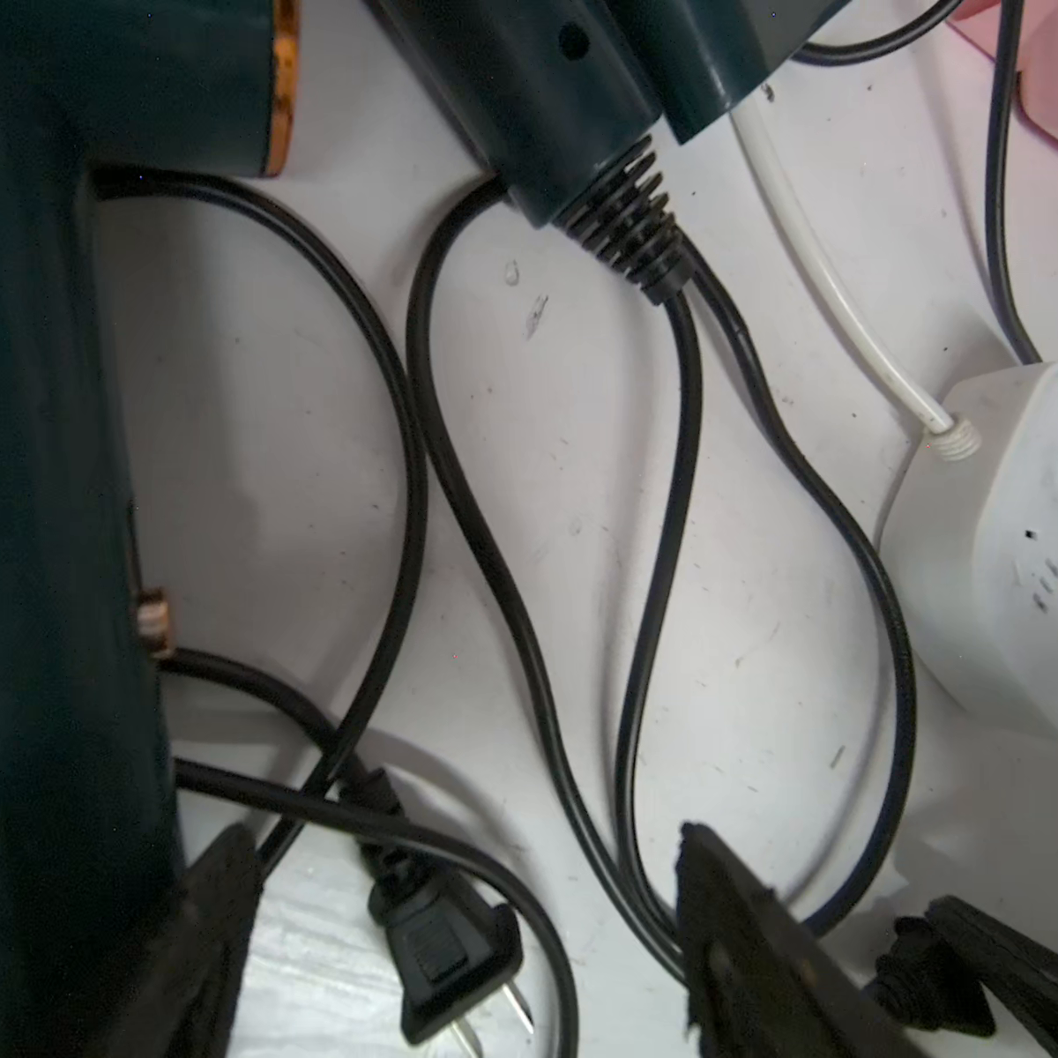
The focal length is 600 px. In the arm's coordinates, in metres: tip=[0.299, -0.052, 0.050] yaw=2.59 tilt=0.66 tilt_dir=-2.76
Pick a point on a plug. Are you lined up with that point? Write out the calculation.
Plug: pixel (456, 942)
Going straight down, the gripper lands at: (398, 782)
Offset right in the image ≈ 0.009 m
Offset up in the image ≈ -0.028 m
Image right, in the arm's axes = (cos(yaw), sin(yaw)) = (cos(2.59), sin(2.59)) = (-0.852, 0.524)
Image up, in the arm's axes = (-sin(yaw), cos(yaw)) = (-0.524, -0.852)
Move = offset right * image right + offset up * image up = 0.009 * (-0.852, 0.524) + (-0.028) * (-0.524, -0.852) = (0.007, 0.029) m
New position = tip + move = (0.299, -0.052) + (0.007, 0.029) = (0.306, -0.023) m
Distance to move = sqrt(0.007^2 + 0.029^2) = 0.030 m
Lined up (within 0.02 m)? 0.030 >= 0.02, so no
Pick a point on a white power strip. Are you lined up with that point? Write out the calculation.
White power strip: pixel (1025, 619)
Going straight down, the gripper lands at: (398, 782)
Offset right in the image ≈ 0.182 m
Offset up in the image ≈ 0.025 m
Image right, in the arm's axes = (cos(yaw), sin(yaw)) = (cos(2.59), sin(2.59)) = (-0.852, 0.524)
Image up, in the arm's axes = (-sin(yaw), cos(yaw)) = (-0.524, -0.852)
Move = offset right * image right + offset up * image up = 0.182 * (-0.852, 0.524) + 0.025 * (-0.524, -0.852) = (-0.168, 0.074) m
New position = tip + move = (0.299, -0.052) + (-0.168, 0.074) = (0.131, 0.022) m
Distance to move = sqrt((-0.168)^2 + 0.074^2) = 0.184 m
Lined up (within 0.02 m)? 0.184 >= 0.02, so no
